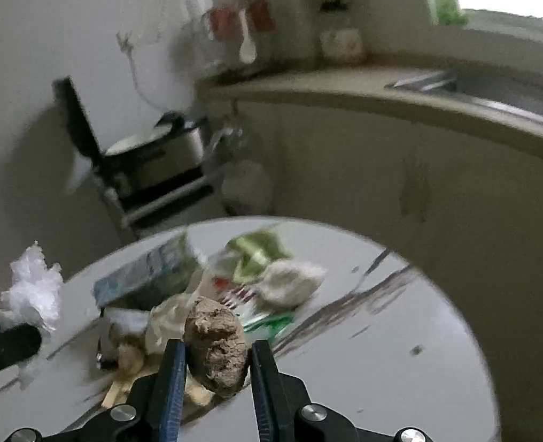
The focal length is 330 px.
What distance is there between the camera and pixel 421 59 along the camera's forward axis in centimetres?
101.9

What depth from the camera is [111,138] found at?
1.080 meters

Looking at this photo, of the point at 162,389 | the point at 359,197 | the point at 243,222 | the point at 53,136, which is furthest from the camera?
the point at 53,136

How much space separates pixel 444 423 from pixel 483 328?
0.589 metres

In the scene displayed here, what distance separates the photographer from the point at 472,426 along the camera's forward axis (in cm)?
17.9

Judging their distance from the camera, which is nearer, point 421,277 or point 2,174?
point 421,277

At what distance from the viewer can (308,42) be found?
1.180m

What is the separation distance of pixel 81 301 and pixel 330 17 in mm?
1280

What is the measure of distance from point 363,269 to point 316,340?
0.105 meters

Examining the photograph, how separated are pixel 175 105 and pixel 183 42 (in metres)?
0.268

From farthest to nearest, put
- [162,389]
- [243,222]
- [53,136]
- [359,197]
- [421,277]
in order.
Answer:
[53,136] > [359,197] > [243,222] > [421,277] > [162,389]

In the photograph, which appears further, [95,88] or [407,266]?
[95,88]

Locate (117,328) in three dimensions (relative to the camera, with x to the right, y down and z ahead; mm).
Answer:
(-144, 100, 274)

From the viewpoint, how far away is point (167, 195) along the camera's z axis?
93.8 cm

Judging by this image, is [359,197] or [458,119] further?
[359,197]

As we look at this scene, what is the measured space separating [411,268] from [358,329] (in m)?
0.104

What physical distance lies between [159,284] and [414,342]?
255mm

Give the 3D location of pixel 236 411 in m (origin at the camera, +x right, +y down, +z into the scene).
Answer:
(-0.024, 0.151, 0.231)

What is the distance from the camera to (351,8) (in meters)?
1.090

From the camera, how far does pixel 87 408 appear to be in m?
0.241

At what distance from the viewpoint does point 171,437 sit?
6.5 centimetres

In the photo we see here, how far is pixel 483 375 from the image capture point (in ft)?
0.697

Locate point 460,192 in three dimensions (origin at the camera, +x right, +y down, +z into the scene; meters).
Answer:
(0.378, -0.067, 0.578)
